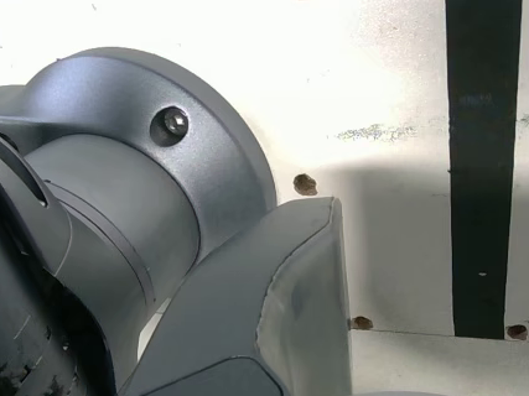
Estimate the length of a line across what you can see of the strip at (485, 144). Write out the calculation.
Actual span: about 2.0 cm
Opposite edges: (449, 144), (514, 144)
Span in the image = 514 - 449 = 65 px
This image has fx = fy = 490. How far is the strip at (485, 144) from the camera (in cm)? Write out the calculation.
Distance from the camera = focal length * actual span / span in the image = 490 * 2.0 / 65 = 15.1 cm
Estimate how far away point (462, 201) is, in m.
0.167
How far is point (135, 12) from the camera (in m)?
0.156
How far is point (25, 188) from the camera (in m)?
0.107
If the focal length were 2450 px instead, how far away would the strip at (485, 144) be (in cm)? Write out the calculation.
Distance from the camera = focal length * actual span / span in the image = 2450 * 2.0 / 65 = 75.4 cm
